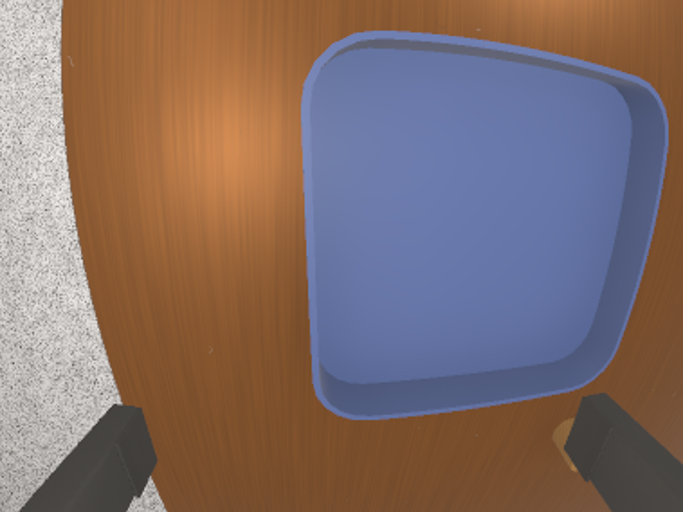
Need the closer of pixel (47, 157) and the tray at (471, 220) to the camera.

tray at (471, 220)

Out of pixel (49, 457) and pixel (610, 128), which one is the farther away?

pixel (49, 457)

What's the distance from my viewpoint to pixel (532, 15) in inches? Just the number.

4.7

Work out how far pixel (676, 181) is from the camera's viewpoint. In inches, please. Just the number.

6.0

